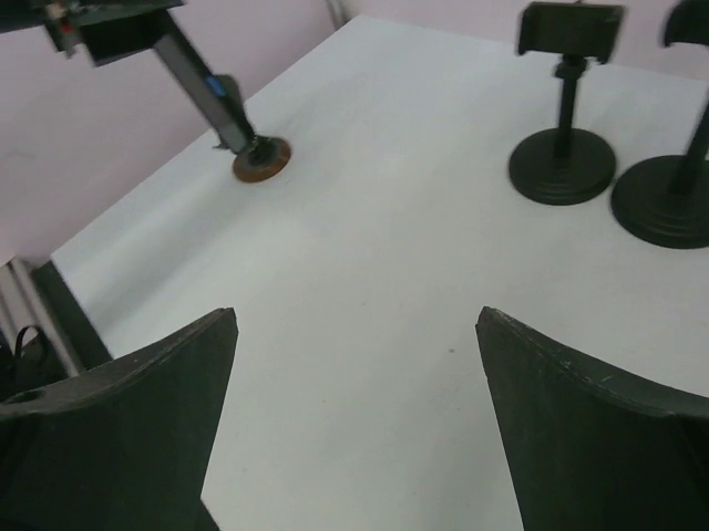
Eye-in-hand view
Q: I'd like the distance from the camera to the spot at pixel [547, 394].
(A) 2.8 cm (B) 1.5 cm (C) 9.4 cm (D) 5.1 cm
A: C
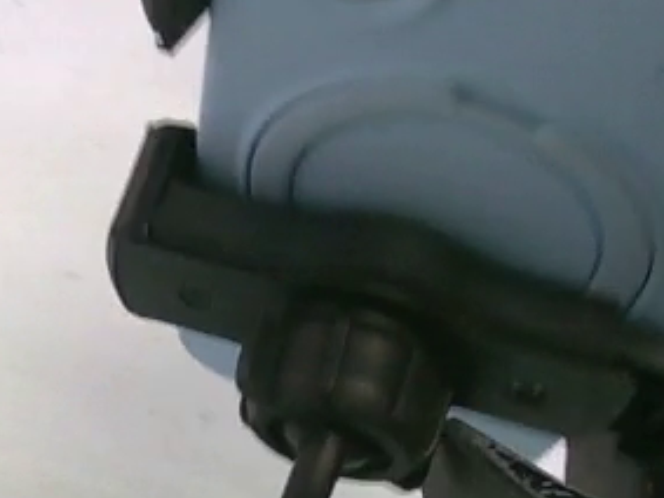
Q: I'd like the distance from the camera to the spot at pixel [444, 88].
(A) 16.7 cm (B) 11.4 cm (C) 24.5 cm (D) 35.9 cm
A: B
